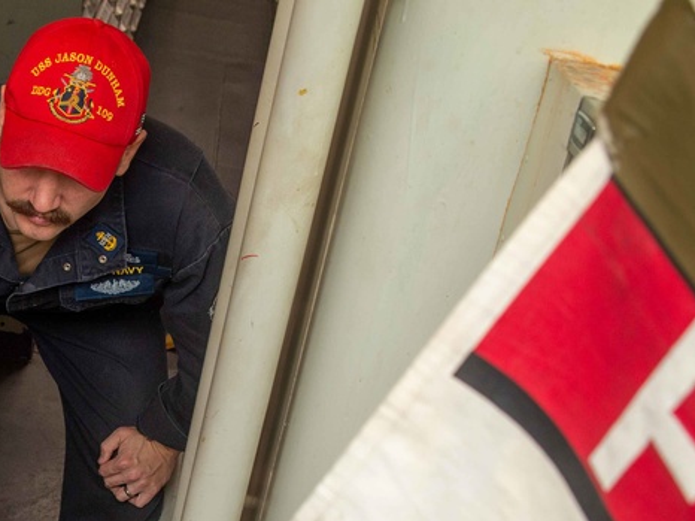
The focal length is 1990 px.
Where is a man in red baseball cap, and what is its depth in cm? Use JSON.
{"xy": [60, 269], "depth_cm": 296.6}
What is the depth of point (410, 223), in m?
1.915
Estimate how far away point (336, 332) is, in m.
2.004
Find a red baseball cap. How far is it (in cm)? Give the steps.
Pixel: (75, 100)
Endpoints: (48, 167), (105, 23)
Span in the image = sqrt((105 - 48)^2 + (167 - 23)^2) = 155 px
Real span: about 21.2 cm
Depth = focal length * real span / span in the image = 1990 * 21.2 / 155 = 272.2 cm
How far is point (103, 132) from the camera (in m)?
2.713
